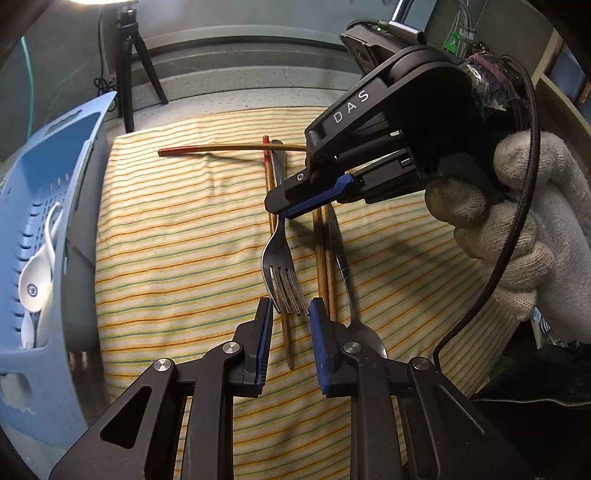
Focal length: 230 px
What's the camera's distance to the spoon at (363, 329)?
A. 249 millimeters B. 146 millimeters
Answer:
B
What's the camera's distance to point (457, 227)?
A. 154 millimeters B. 95 millimeters
Answer:
B
What's the camera's distance to point (369, 181)?
A. 480 millimeters B. 266 millimeters C. 147 millimeters
Answer:
C
What's the camera's distance to point (369, 181)?
A. 31 millimeters B. 147 millimeters C. 68 millimeters
Answer:
B
What's the camera's distance to point (458, 265)?
A. 185 millimeters B. 314 millimeters
Answer:
A
What's the camera's distance to point (469, 302)?
A. 167 millimeters B. 82 millimeters
Answer:
A
